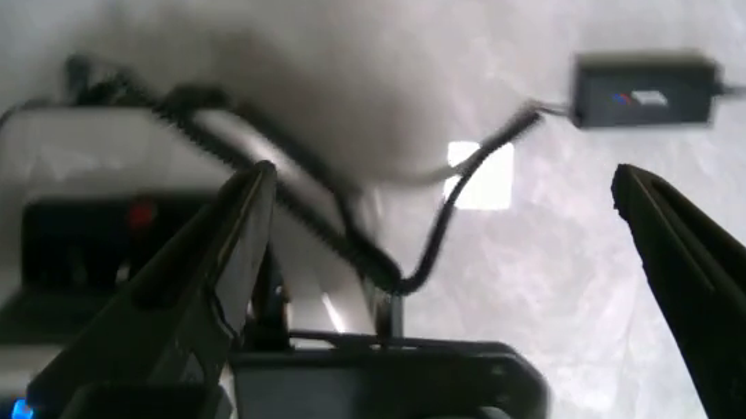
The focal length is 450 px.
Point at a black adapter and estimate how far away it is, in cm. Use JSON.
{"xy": [639, 88], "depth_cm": 64.5}
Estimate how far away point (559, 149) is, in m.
0.69
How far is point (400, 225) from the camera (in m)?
0.73
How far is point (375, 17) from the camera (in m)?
0.65
